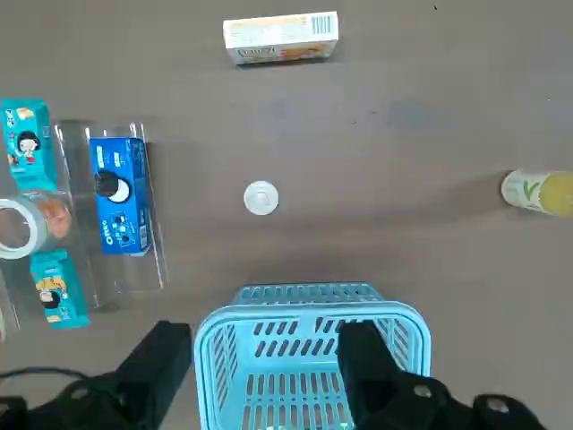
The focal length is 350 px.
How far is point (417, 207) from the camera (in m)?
0.612
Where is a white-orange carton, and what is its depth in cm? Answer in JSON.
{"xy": [280, 38], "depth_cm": 46.8}
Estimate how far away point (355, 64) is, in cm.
56.7
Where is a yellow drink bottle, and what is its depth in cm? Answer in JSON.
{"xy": [536, 192], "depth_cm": 51.5}
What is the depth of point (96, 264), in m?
0.621
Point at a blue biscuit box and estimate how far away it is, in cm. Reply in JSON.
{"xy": [119, 208], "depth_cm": 52.0}
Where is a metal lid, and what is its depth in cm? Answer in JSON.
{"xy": [260, 199], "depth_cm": 60.5}
